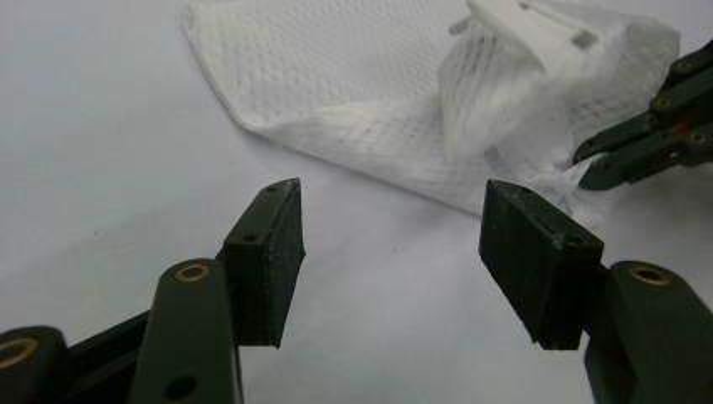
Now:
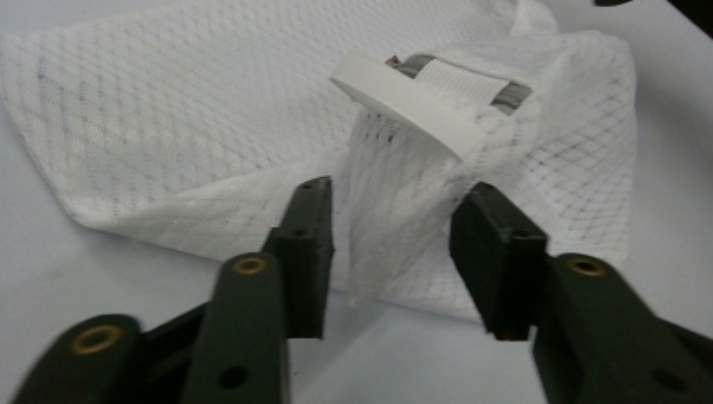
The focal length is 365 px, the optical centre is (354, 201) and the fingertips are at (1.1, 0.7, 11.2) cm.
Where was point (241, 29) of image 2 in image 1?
[345, 10]
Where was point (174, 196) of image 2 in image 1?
[304, 119]
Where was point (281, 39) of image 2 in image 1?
[373, 19]
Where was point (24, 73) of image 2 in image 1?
[212, 29]
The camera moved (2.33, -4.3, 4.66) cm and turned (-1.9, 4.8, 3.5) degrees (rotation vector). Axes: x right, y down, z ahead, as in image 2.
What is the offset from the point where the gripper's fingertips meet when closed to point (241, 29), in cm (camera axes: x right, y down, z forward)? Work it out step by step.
Same point in image 1: (345, 10)
Lens distortion: small
Corrected for the turn = (345, 10) rotated by (1.9, -4.8, -3.5) degrees = (301, -5)
Disparity in x = 301 - 241 = 60 px
Pixels from centre = 301 - 354 = -53 px
Depth = (focal length × move right - pixels from centre × move ahead) / disparity = (365 × 2.33 - (-53) × 4.66) / 60 = (850.45 - (-246.98)) / 60 = 1097.43 / 60 = 18.3 cm
Right of the camera = (x - centre x) × depth / focal length = (241 - 354) × 18.3 / 365 = -5.7 cm
Down from the camera = (y - centre y) × depth / focal length = (29 - 201) × 18.3 / 365 = -8.6 cm
From the fingertips = (right, down, depth) - fingertips = (-5.7, -8.6, 18.3) - (1.1, 0.7, 11.2) = (-6.8, -9.3, 7.1) cm
If I closed now, would that point be between the fingertips? no
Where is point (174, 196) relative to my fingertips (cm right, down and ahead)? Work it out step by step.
Same point in image 1: (304, 119)
Lens distortion: small
Corrected for the turn = (304, 119) rotated by (1.9, -4.8, -3.5) degrees = (266, 109)
Disparity in x = 266 - 174 = 92 px
Pixels from centre = 266 - 354 = -88 px
Depth = (focal length × move right - pixels from centre × move ahead) / disparity = (365 × 2.33 - (-88) × 4.66) / 92 = (850.45 - (-410.08)) / 92 = 1260.53 / 92 = 13.7 cm
Right of the camera = (x - centre x) × depth / focal length = (174 - 354) × 13.7 / 365 = -6.8 cm
Down from the camera = (y - centre y) × depth / focal length = (196 - 201) × 13.7 / 365 = -0.2 cm
From the fingertips = (right, down, depth) - fingertips = (-6.8, -0.2, 13.7) - (1.1, 0.7, 11.2) = (-7.9, -0.9, 2.5) cm
If I closed now, would that point be between the fingertips? no
